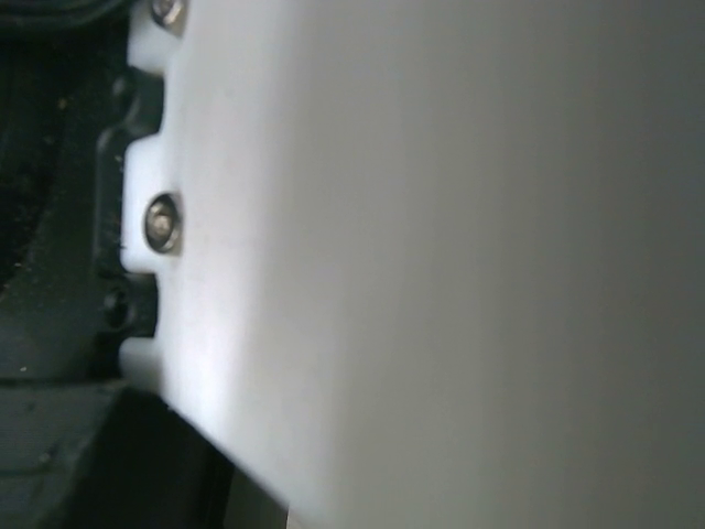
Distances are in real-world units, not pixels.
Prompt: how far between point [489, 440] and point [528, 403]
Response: approx 0.004 m

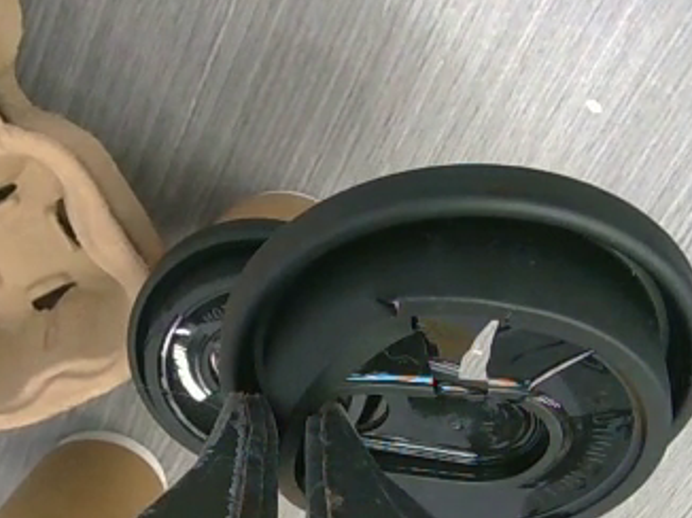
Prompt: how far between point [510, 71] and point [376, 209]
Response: approx 0.220 m

